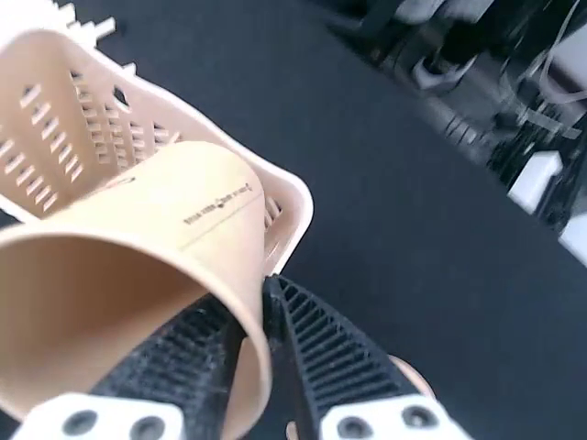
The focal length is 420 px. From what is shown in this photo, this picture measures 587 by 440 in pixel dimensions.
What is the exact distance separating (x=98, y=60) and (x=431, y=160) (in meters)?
0.312

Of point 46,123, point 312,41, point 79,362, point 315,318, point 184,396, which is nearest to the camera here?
point 184,396

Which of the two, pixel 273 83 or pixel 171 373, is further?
pixel 273 83

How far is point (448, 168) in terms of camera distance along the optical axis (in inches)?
16.00

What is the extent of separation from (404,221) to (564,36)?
4.888 feet

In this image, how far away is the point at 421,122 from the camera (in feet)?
1.353

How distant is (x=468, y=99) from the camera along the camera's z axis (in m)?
1.465

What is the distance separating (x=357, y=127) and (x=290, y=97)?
6.9cm

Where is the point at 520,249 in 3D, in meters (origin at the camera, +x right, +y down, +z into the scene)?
(0.223, 0.034, 0.401)

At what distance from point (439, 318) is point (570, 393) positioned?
0.478ft

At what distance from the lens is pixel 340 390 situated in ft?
0.281

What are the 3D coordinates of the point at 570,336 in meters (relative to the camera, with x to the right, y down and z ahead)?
(0.266, 0.115, 0.390)

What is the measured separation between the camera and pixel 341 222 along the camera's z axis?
36.1 cm

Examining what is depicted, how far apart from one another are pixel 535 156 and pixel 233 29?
3.808 feet

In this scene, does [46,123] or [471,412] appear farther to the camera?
[471,412]

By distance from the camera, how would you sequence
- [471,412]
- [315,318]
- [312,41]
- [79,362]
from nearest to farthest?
[315,318] < [79,362] < [471,412] < [312,41]

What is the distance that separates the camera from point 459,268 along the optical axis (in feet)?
1.243

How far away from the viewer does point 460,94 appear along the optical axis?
4.803 ft

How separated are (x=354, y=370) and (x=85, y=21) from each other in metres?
0.368

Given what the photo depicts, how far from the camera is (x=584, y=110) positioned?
4.922ft

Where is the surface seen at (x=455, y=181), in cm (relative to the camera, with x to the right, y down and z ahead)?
(16.2, -3.3, 40.4)

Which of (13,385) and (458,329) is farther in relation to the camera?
(458,329)

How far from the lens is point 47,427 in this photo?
0.070 m
